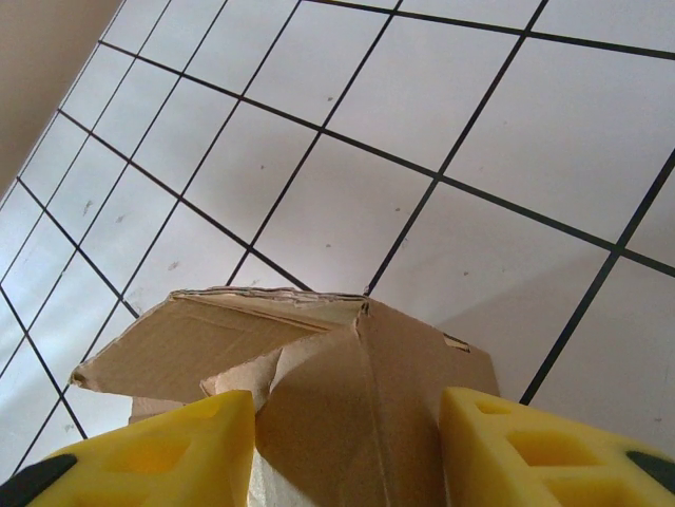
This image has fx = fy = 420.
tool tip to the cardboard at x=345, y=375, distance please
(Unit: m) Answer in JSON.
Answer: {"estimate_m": 0.018}
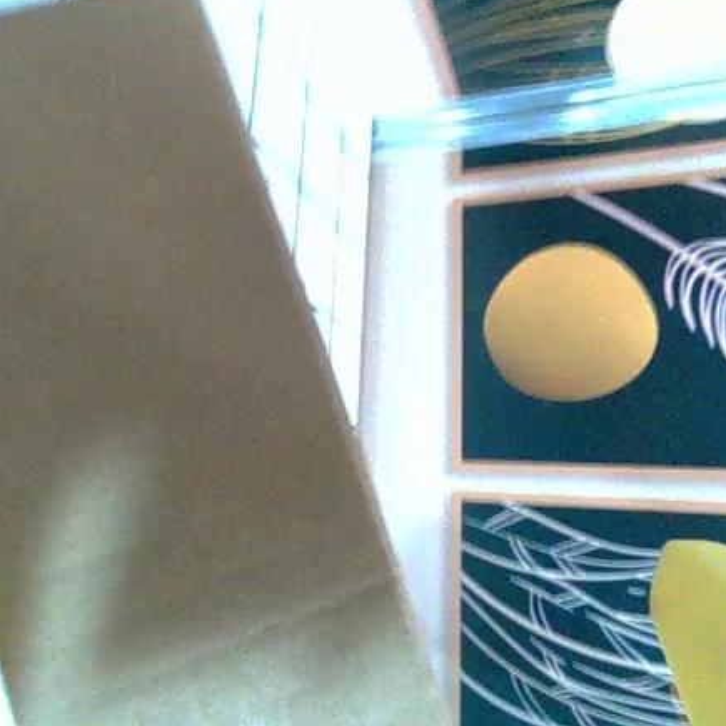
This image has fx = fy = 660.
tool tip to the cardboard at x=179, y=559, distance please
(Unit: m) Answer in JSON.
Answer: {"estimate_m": 0.022}
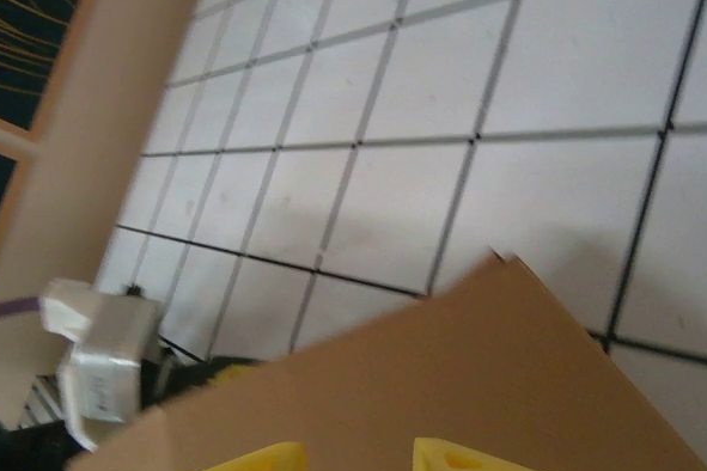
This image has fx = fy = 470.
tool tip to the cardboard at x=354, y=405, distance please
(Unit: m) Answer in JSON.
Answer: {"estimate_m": 0.062}
